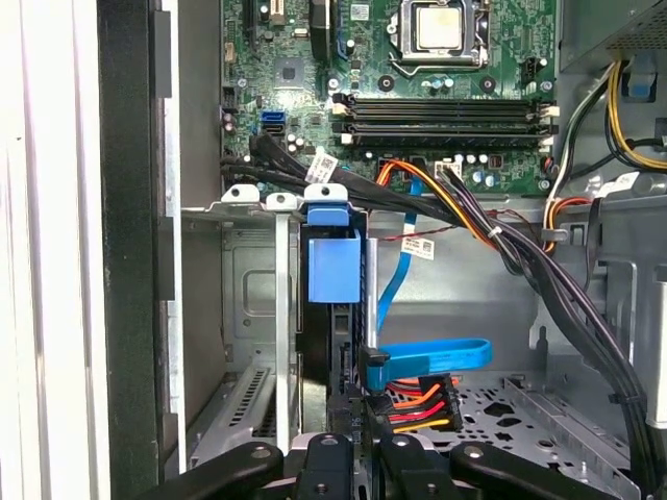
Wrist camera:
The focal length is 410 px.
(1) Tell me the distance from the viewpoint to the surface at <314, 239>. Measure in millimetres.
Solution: Somewhere near 171 mm.
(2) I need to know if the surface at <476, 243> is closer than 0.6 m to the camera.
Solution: yep
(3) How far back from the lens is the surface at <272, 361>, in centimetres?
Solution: Roughly 32.1 cm from the viewpoint.
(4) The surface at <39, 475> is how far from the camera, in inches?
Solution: The surface at <39, 475> sits about 13.2 in away.
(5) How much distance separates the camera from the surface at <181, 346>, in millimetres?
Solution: That's 160 mm.
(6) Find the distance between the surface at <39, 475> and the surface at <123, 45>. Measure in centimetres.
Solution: roughly 35.9 cm
